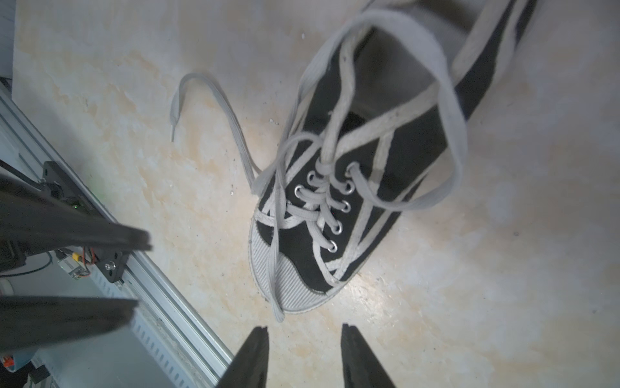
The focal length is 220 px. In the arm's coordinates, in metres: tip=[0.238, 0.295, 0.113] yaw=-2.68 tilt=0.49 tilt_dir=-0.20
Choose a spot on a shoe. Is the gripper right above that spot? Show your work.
Shoe: at (373, 123)
Where the gripper would land: (338, 273)
Offset right in the image ≈ 0.020 m
Offset up in the image ≈ 0.083 m
Image right, in the arm's axes = (cos(yaw), sin(yaw)) = (cos(-2.68), sin(-2.68)) = (-0.895, -0.445)
Image up, in the arm's axes = (-sin(yaw), cos(yaw)) = (0.445, -0.895)
Move = offset right · image right + offset up · image up = 0.020 · (-0.895, -0.445) + 0.083 · (0.445, -0.895) = (0.019, -0.083) m
Target = tip + move = (0.238, 0.295) + (0.019, -0.083) = (0.257, 0.212) m
Distance to move = √(0.019² + (-0.083)²) = 0.085 m
Lined up (within 0.02 m)? 0.085 ≥ 0.02, so no
